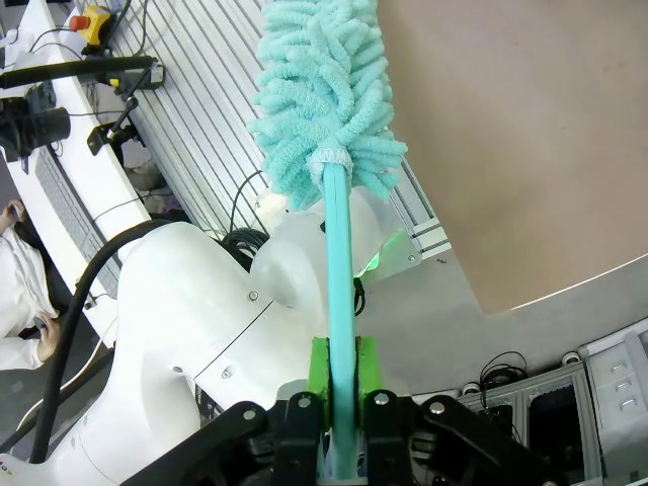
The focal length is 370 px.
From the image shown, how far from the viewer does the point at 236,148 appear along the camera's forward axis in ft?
2.136

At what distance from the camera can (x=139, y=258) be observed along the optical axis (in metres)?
0.288

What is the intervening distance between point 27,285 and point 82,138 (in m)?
0.743

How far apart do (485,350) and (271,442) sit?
156.4cm

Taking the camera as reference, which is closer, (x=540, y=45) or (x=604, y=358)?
(x=540, y=45)

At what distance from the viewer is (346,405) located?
0.397ft

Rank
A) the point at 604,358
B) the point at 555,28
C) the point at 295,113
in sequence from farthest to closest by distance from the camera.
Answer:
the point at 604,358 → the point at 555,28 → the point at 295,113

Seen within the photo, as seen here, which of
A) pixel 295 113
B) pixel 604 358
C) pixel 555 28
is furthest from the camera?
pixel 604 358

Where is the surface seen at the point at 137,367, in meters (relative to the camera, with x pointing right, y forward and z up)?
(-0.163, 0.283, -0.102)

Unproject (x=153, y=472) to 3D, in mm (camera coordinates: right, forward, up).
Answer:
(-43, 74, -57)

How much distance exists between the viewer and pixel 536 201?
365mm

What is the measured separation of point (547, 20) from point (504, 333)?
53.01 inches

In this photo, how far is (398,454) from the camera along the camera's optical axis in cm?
7.9

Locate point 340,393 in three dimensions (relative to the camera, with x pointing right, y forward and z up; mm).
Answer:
(6, 122, -50)

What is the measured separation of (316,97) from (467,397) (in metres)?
1.658

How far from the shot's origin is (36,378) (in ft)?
5.797

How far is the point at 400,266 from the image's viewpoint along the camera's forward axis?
23.97 inches

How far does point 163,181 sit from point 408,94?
609 millimetres

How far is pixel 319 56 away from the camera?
136 millimetres

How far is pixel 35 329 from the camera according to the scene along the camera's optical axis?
1.112 metres

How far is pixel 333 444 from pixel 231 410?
4.2 cm

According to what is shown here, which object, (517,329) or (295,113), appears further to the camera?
(517,329)
